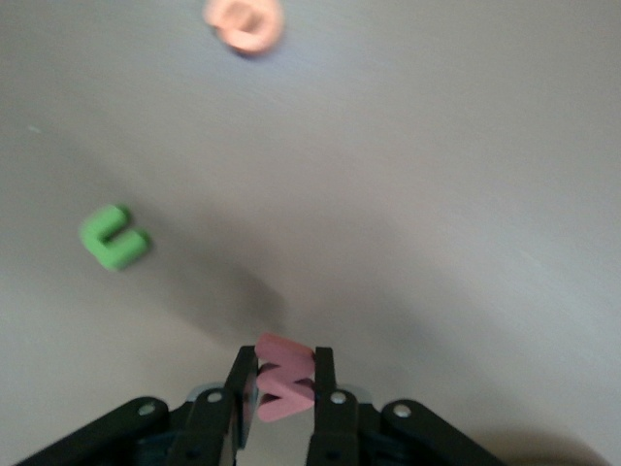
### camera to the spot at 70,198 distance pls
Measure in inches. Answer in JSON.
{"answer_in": 6.7}

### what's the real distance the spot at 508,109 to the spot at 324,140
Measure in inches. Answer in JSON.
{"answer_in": 3.4}

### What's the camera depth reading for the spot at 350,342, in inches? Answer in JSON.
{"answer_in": 7.6}

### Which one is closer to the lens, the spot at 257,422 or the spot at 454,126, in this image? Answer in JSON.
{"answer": "spot at 454,126"}

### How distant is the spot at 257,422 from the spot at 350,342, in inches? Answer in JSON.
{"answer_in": 2.7}

